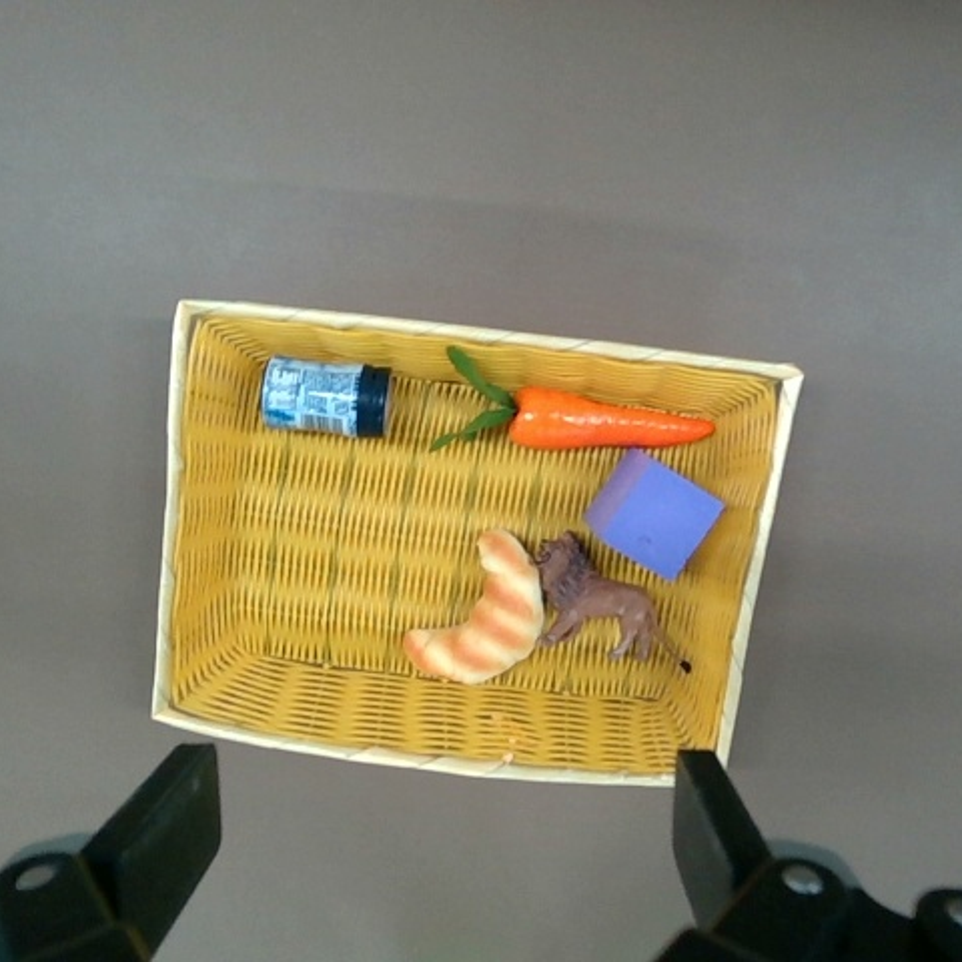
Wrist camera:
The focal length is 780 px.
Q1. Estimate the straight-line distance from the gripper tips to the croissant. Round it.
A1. 0.38 metres.

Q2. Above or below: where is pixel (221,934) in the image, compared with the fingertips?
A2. Below.

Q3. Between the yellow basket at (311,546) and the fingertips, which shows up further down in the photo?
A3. The fingertips.

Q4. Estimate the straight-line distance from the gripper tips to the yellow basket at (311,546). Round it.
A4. 0.41 metres.

